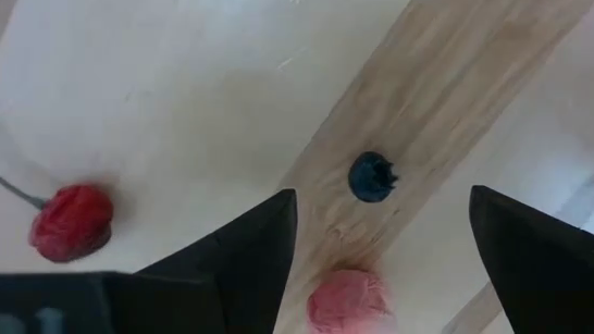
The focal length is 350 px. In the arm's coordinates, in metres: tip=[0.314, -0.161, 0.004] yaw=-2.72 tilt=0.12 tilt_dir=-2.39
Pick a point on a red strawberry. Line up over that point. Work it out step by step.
Red strawberry: at (71, 230)
Spot straight below the gripper: (379, 198)
Gap right in the picture ≈ -0.093 m
Gap up in the picture ≈ -0.004 m
Picture right, in the arm's axes = (cos(yaw), sin(yaw)) = (cos(-2.72), sin(-2.72)) = (-0.912, -0.409)
Picture up, in the arm's axes = (-sin(yaw), cos(yaw)) = (0.409, -0.912)
Move = gap right × picture right + gap up × picture up = -0.093 × (-0.912, -0.409) + (-0.004) × (0.409, -0.912) = (0.083, 0.042) m
Goal = tip + move = (0.314, -0.161) + (0.083, 0.042) = (0.397, -0.119) m
Distance to move = √(0.083² + 0.042²) = 0.093 m
Lined up before moving (within 0.02 m)? 0.093 ≥ 0.02, so no
